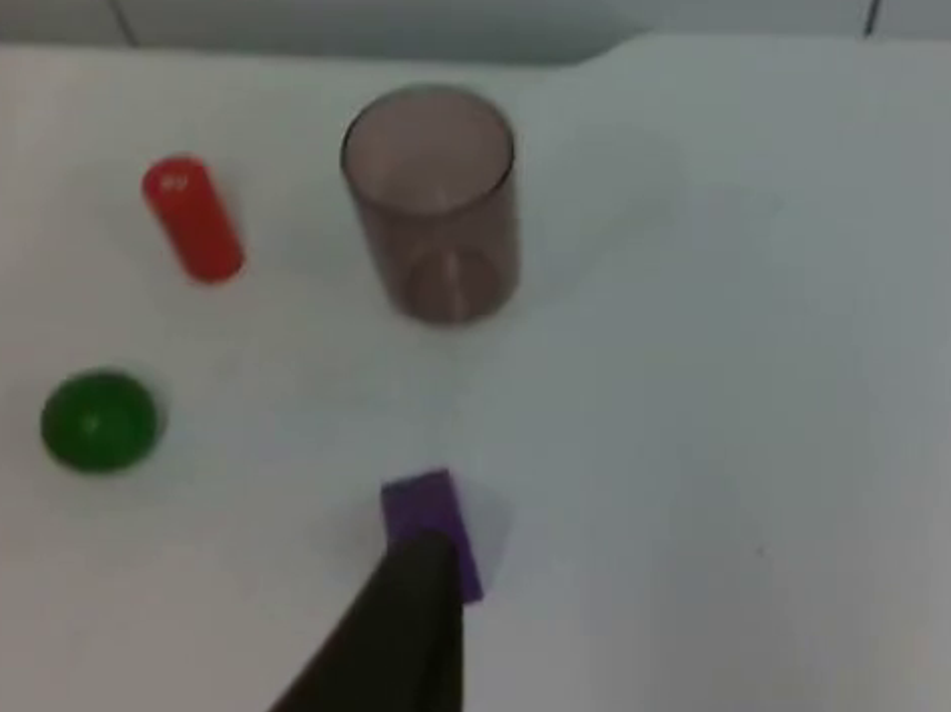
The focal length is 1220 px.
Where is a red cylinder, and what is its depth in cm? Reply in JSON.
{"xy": [179, 189], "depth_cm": 52.5}
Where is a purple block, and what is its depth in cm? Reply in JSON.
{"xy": [420, 502], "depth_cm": 48.0}
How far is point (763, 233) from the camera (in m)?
0.575
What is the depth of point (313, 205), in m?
0.599
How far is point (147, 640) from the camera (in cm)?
47.0
